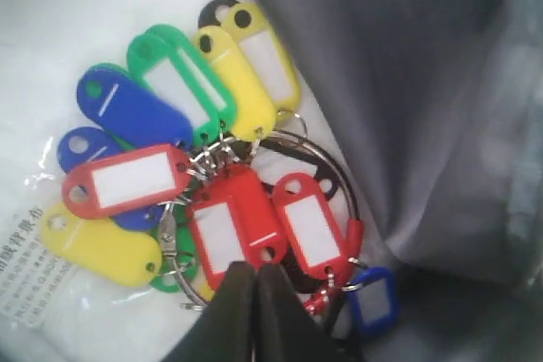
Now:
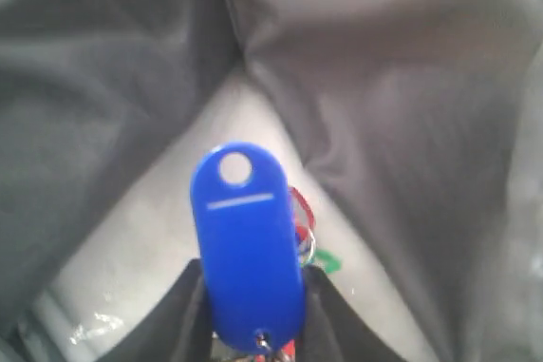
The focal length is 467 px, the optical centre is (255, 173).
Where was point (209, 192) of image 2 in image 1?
moved
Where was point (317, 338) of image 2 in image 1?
on the gripper
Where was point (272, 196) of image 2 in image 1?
moved
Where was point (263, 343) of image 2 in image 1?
moved
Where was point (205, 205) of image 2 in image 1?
moved
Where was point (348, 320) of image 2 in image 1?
on the gripper
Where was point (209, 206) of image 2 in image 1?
moved
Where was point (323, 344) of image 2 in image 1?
on the gripper
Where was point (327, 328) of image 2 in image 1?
on the gripper
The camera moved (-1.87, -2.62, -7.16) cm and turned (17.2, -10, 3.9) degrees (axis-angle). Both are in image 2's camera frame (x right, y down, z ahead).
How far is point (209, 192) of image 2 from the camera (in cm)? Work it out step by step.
In image 1: it moved, so can't triangulate
Estimated depth ~ 10.1 cm
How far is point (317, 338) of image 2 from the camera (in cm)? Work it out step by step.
In image 1: it moves with the camera, so can't triangulate
Estimated depth ~ 9.0 cm
